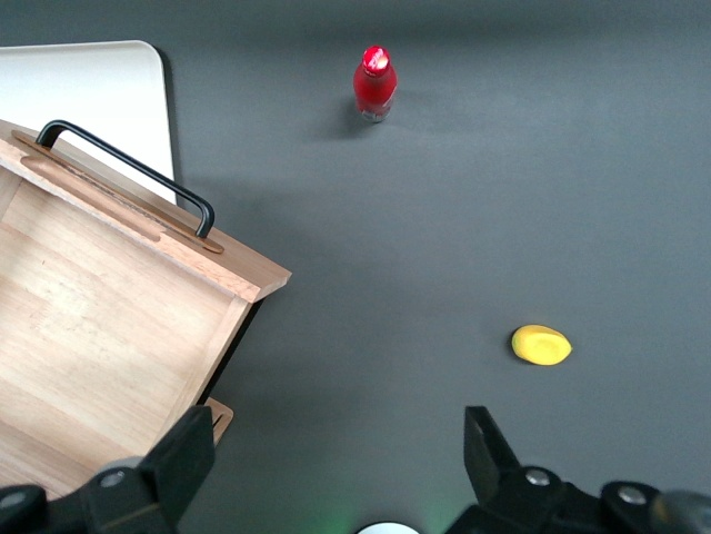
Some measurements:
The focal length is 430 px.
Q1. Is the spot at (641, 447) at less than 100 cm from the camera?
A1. Yes.

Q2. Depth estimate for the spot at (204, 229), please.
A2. 37.9 cm.

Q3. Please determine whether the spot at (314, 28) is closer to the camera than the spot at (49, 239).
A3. No.

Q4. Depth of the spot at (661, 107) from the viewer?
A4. 61.4 cm.

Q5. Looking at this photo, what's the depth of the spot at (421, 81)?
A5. 61.4 cm.

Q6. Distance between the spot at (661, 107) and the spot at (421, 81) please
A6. 35.0 cm.

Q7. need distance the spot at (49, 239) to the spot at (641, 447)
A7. 87.1 cm.

